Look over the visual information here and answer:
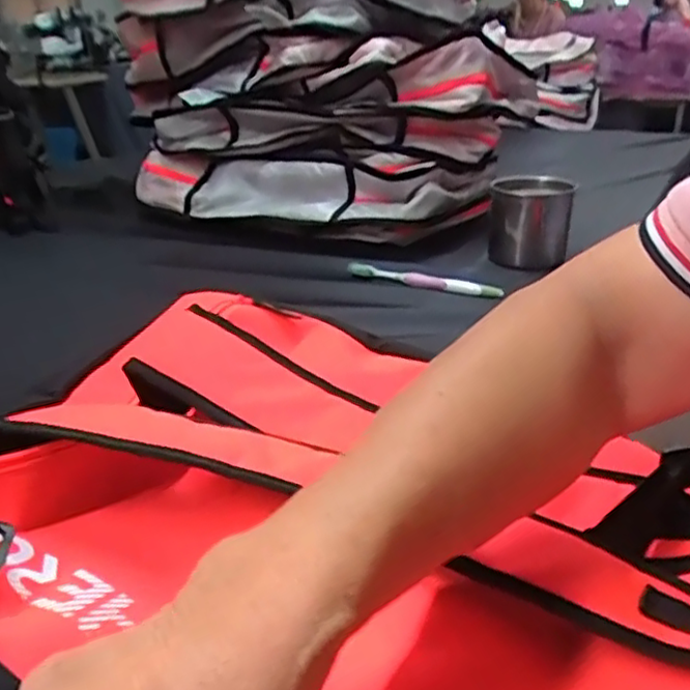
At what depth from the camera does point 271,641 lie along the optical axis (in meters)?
0.179

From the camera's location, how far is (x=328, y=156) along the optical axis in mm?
962

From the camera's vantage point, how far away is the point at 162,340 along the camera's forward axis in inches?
18.85

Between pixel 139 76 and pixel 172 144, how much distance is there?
32.4cm

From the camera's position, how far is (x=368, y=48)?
92.4 centimetres

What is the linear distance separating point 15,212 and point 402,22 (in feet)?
2.158

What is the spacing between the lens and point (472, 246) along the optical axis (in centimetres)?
89.4

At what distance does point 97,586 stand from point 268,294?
1.660 ft

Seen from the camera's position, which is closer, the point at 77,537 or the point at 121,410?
the point at 77,537

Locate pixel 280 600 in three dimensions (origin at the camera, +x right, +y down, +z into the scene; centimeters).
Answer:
(-1.8, 7.0, 18.6)

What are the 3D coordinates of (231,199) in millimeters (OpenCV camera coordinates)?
(-168, -216, 1003)

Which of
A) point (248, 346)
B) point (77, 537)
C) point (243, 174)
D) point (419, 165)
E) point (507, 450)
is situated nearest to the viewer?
point (507, 450)

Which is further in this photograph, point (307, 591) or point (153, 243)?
point (153, 243)

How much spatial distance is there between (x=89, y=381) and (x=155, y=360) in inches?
2.25

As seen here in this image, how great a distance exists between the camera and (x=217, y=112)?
100.5 cm

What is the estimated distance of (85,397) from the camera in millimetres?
465

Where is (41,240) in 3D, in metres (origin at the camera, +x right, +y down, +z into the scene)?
(-0.458, -0.157, 1.023)

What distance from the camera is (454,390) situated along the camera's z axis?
0.836ft

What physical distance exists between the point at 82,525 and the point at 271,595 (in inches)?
8.58

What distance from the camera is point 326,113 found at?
0.984 meters

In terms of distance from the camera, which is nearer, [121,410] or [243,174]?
[121,410]

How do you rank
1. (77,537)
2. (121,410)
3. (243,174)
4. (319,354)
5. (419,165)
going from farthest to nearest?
(243,174)
(419,165)
(319,354)
(121,410)
(77,537)

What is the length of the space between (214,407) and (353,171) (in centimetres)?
54.4
